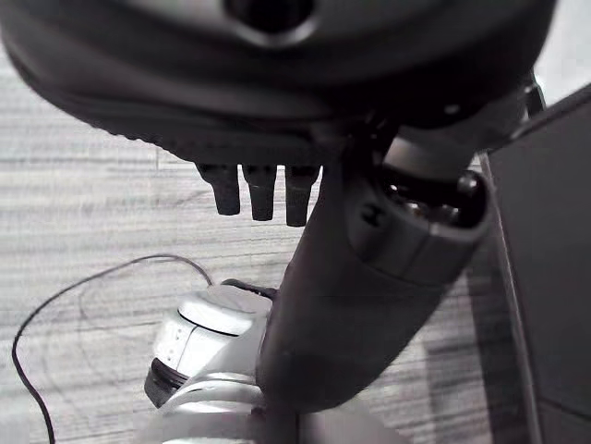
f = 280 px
For this image, determine the depth of the point at (376,364). I need it in inches. -> 4 inches
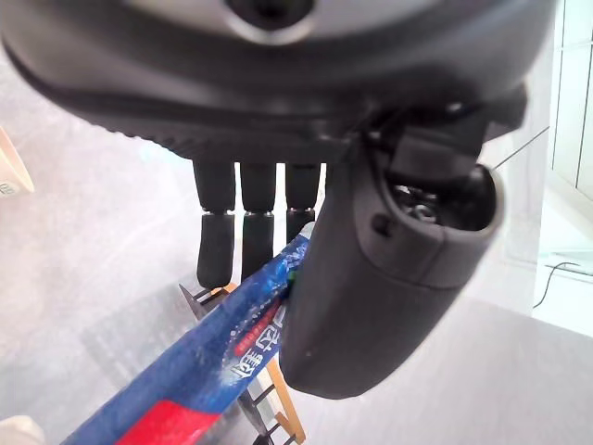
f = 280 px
For this image, determine the depth of the point at (378,330). I need it in inches. -> 3 inches
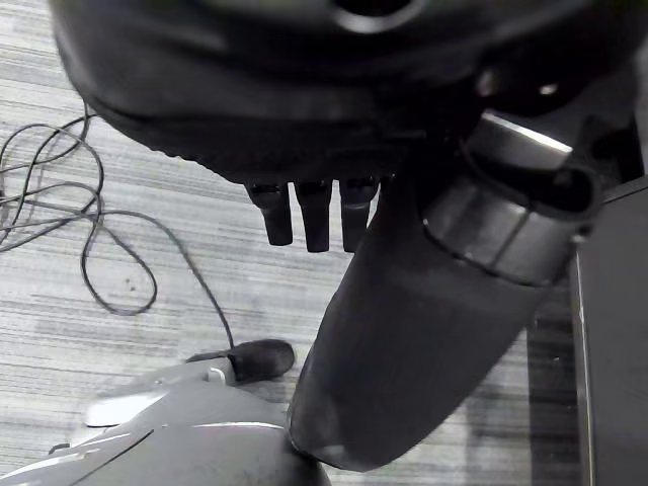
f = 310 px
For this image, determine the depth of the point at (56,114). I need it in inches. -> 23 inches
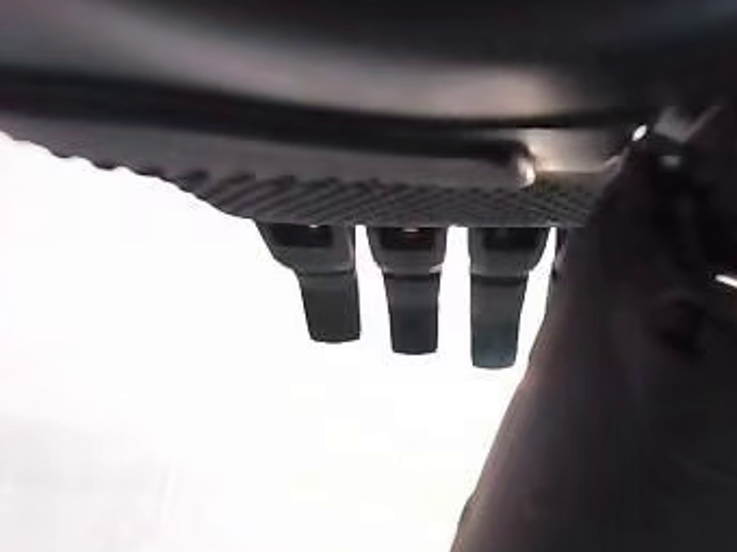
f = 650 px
For this image, determine the depth of the point at (183,163). I need it in inches. -> 3 inches
